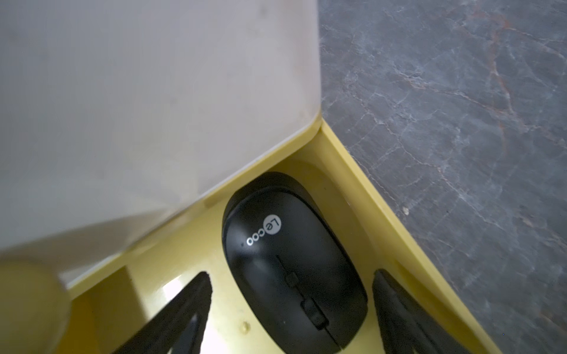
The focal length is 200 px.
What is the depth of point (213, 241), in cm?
14.0
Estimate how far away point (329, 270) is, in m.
0.096
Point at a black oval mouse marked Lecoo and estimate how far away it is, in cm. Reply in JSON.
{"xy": [290, 264], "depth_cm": 9.7}
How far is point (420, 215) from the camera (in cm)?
12.6
